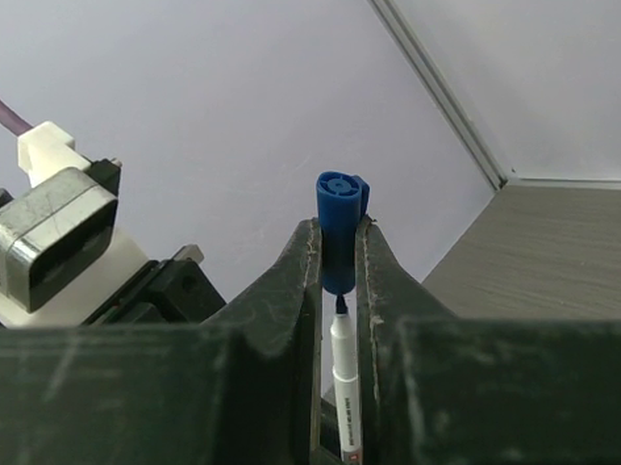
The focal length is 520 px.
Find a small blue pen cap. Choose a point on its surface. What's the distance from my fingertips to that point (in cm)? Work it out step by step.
Where the fingertips would meet: at (336, 229), depth ≈ 14.9 cm
Small blue pen cap: at (341, 193), depth ≈ 13.5 cm
Ahead = object depth - fingertip depth = 13.5 - 14.9 = -1.4 cm
Right of the fingertips ≈ 0.1 cm
Down from the fingertips ≈ -1.1 cm
Distance = sqrt(ahead^2 + right^2 + down^2) = sqrt((-1.4)^2 + 0.1^2 + (-1.1)^2) = 1.8 cm
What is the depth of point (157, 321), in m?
0.21
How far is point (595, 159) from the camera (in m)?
0.84
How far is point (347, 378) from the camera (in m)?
0.18
